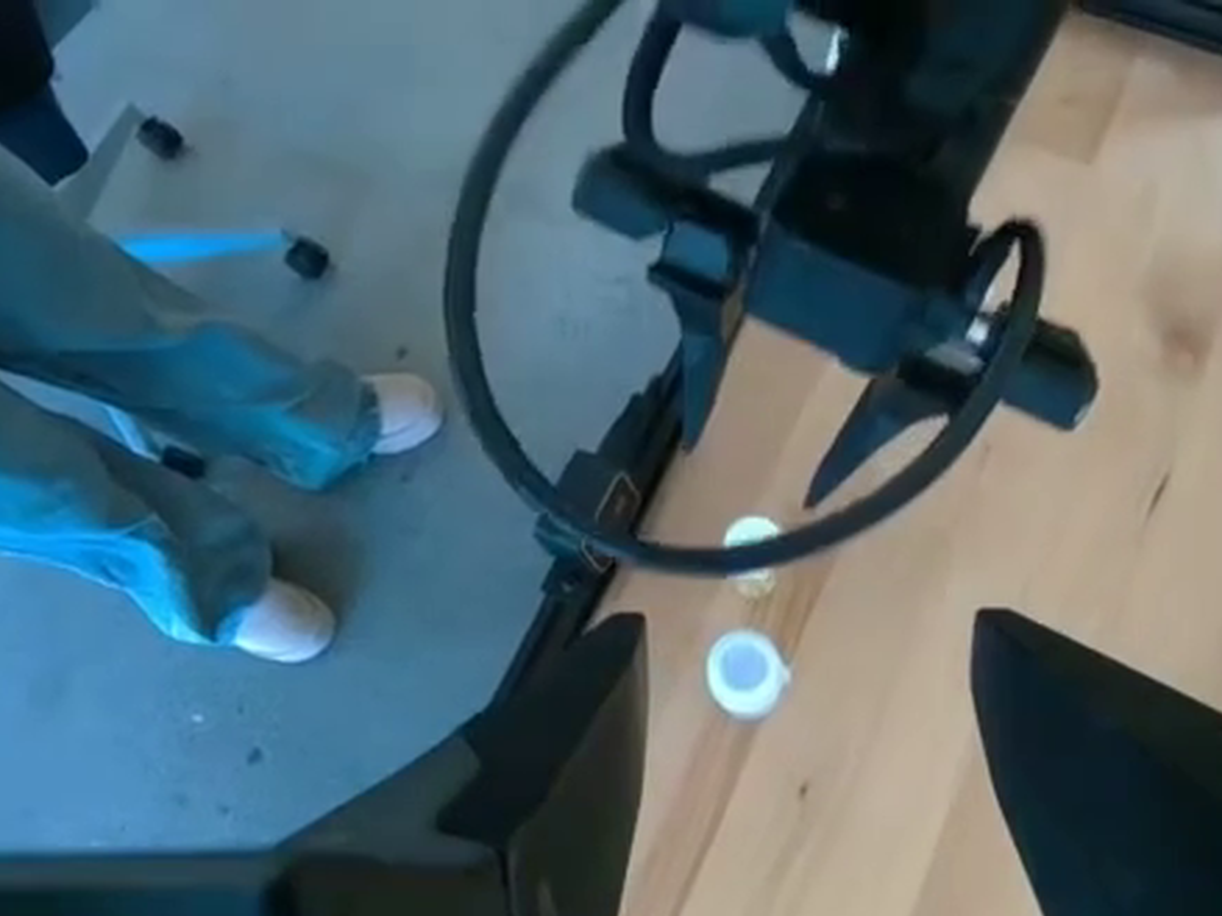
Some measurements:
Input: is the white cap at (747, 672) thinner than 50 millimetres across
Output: yes
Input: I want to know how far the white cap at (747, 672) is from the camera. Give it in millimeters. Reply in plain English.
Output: The camera is 376 millimetres from the white cap at (747, 672).
